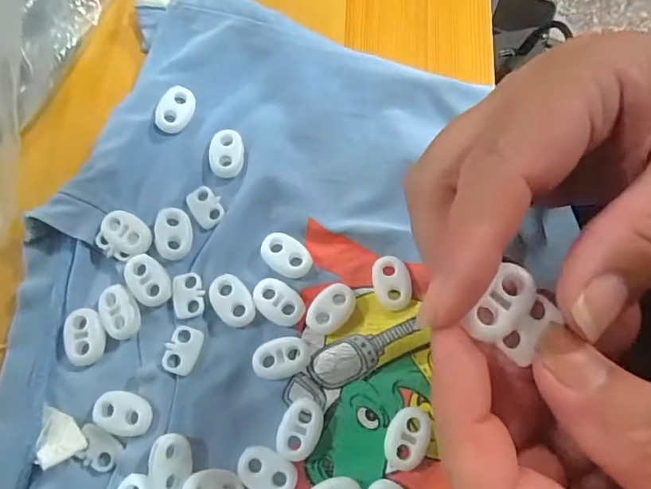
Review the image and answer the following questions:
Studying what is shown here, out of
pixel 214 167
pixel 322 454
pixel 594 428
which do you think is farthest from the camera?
pixel 214 167

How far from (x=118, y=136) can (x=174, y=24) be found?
6.2 centimetres

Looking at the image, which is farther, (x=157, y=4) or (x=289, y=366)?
(x=157, y=4)

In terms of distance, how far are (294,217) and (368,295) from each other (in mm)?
45

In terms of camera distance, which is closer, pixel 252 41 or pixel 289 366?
pixel 289 366

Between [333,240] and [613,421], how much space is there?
4.91 inches

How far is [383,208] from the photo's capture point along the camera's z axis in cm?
21.4

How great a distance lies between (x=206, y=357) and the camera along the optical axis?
195 millimetres

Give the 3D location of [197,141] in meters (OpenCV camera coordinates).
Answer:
(-0.059, -0.048, 0.228)

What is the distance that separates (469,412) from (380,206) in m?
0.12

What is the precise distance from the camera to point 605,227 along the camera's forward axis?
12.0 centimetres

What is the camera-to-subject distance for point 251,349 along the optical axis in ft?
0.65

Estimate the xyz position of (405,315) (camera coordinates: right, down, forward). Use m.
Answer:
(0.032, 0.028, 0.197)

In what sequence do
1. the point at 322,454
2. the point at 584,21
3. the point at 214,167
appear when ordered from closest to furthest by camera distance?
the point at 322,454, the point at 214,167, the point at 584,21

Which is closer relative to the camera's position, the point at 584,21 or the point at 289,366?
the point at 289,366

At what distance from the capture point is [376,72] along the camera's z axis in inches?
8.94

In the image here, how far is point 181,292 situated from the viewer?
0.659 feet

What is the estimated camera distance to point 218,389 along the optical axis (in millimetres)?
190

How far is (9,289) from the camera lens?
0.21m

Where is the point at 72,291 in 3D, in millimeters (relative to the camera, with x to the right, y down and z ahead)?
(-104, 20, 204)

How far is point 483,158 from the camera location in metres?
0.12

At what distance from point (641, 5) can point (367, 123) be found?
0.98 m

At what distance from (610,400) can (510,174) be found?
0.06 meters
